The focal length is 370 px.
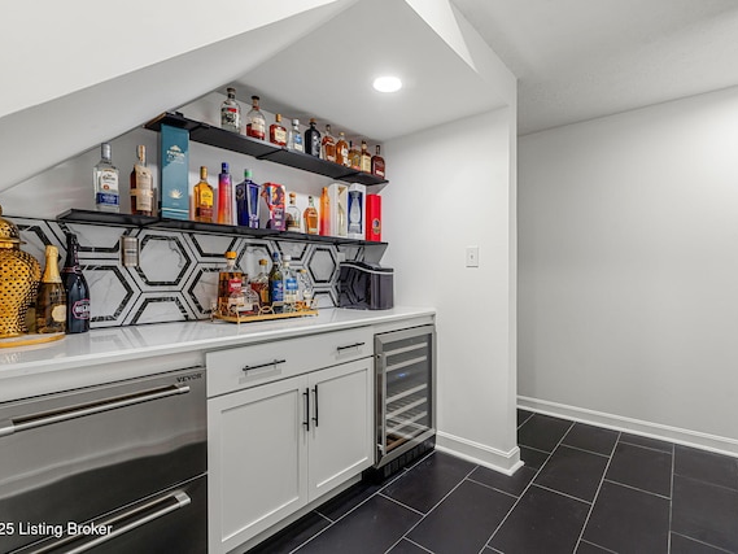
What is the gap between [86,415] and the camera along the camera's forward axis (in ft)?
3.37

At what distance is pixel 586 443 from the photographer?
2380 mm

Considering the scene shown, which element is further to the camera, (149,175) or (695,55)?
(695,55)

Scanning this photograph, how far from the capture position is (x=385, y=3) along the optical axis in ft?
4.34

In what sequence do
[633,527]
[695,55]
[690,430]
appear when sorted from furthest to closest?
[690,430] → [695,55] → [633,527]

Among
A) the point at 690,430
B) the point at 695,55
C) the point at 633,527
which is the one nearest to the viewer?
the point at 633,527

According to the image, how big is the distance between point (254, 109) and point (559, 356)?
2720 millimetres

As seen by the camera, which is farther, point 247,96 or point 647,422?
point 647,422

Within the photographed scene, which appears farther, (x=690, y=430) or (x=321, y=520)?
(x=690, y=430)

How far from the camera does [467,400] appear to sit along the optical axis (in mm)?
2250

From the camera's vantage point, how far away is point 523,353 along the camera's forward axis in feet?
9.95

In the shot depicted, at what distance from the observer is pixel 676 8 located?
5.16 feet

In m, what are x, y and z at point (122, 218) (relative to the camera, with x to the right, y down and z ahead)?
(-1.00, -0.24, 1.55)

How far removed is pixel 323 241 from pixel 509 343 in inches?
51.1

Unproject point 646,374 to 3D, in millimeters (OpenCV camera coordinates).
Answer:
(1918, 670, 2486)

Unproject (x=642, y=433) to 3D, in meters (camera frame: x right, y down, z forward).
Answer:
(1.88, 1.08, 2.48)

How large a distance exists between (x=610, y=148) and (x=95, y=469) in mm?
3305

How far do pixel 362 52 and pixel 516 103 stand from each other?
123 cm

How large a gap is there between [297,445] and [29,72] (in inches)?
56.4

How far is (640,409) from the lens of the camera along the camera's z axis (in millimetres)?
2503

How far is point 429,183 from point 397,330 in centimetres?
100

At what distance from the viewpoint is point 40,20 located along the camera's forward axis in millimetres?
645

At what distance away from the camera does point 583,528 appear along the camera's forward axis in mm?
1576
